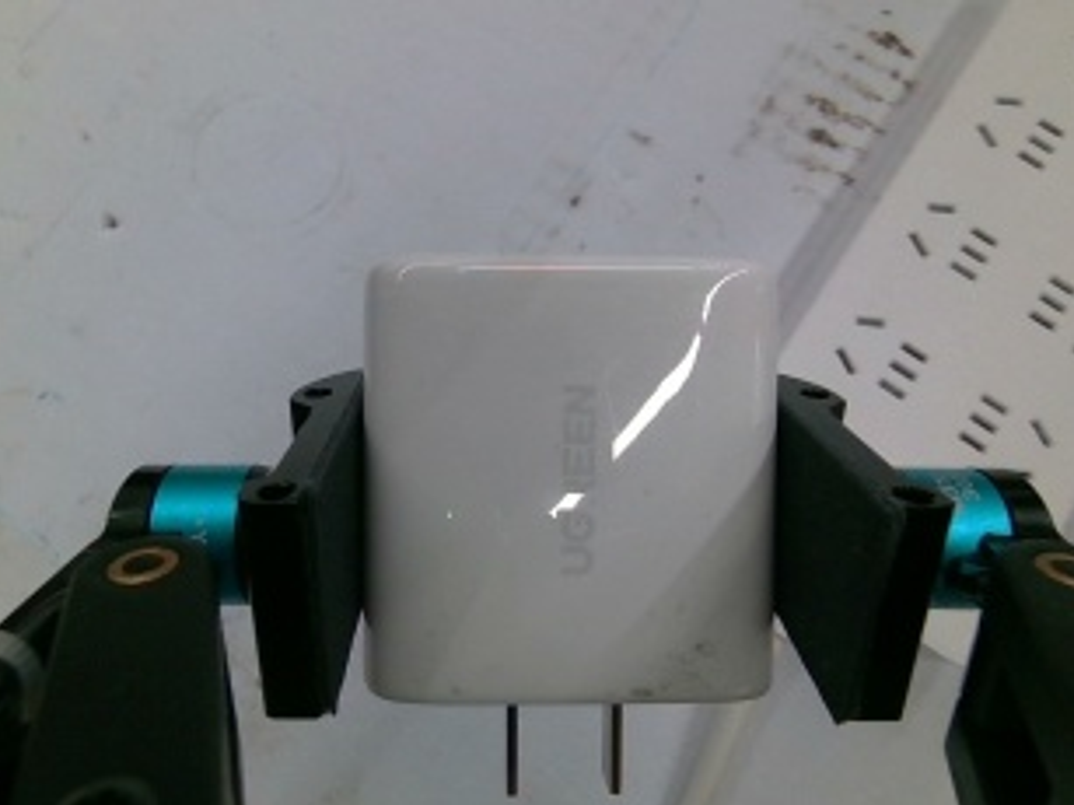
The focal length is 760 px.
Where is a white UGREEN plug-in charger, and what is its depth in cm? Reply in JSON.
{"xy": [575, 376], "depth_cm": 9.3}
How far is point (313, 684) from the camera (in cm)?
8.1
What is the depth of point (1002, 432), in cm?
20.4
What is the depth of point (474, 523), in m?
0.09
